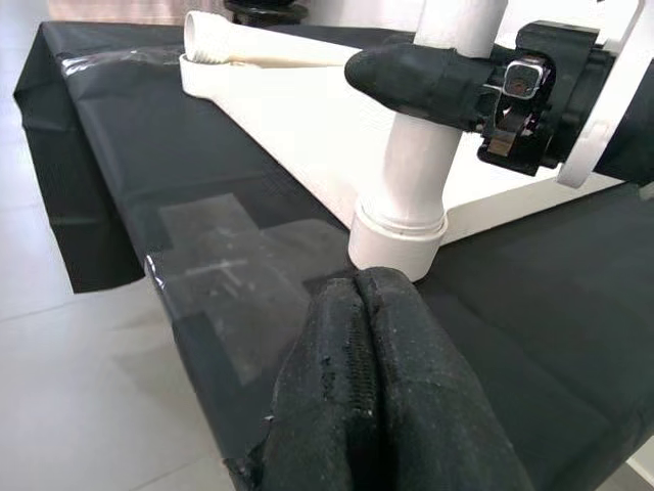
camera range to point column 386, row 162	8.9 inches.
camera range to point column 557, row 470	7.0 inches.
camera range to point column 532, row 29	6.2 inches.
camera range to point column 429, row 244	9.3 inches.
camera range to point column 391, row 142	8.5 inches.
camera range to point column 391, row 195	9.0 inches.
